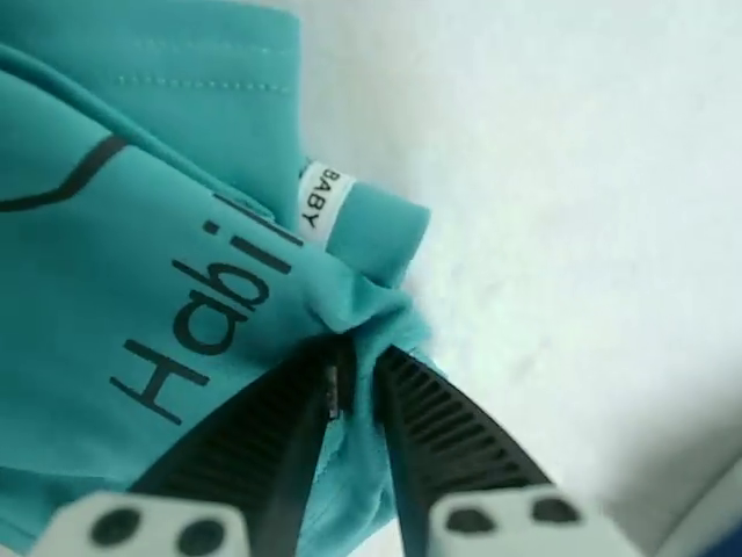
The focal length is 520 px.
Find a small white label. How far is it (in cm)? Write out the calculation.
Position in the image: (326, 186)
Edges: (302, 236), (333, 169)
Size in pixels = √((333 − 302)² + (236 − 169)²) = 74 px
Real size ≈ 1.6 cm
Depth = focal length × real size / size in pixels = 520 × 1.6 / 74 = 11.2 cm
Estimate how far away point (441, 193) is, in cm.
12.3
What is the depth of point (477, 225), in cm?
12.6
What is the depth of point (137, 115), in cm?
10.4
